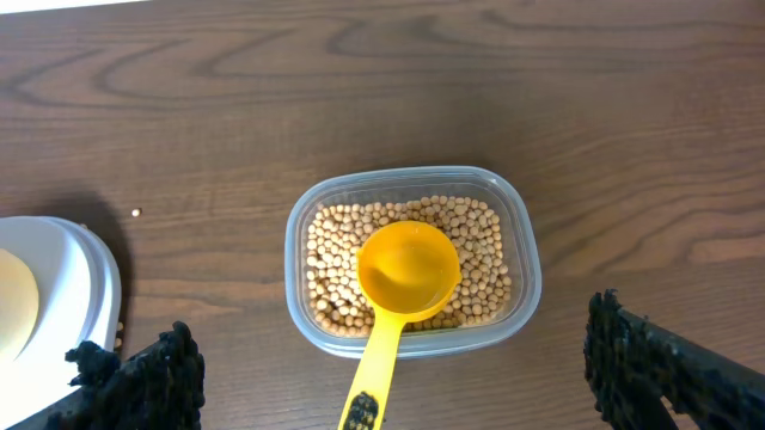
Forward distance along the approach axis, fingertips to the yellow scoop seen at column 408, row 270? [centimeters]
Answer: 14.4 cm.
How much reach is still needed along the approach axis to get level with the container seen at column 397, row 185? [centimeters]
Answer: 18.3 cm.
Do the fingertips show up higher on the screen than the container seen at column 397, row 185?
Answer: No.
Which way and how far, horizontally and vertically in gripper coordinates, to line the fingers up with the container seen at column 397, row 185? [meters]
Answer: Right 0.012 m and down 0.024 m.
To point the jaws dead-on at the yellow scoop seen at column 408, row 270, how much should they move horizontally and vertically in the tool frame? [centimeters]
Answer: Right 1.8 cm and down 6.9 cm.
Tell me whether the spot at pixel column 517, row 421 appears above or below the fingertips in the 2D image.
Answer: Below.
